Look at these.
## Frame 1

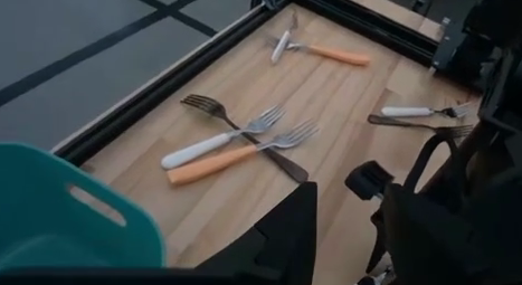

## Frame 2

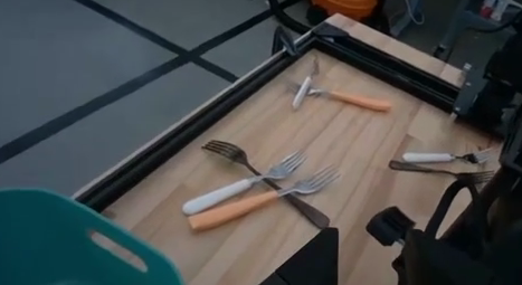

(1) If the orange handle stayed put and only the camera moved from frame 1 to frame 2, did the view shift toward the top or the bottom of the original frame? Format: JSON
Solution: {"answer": "the top"}
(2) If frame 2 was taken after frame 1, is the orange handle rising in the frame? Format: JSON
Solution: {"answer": "no"}
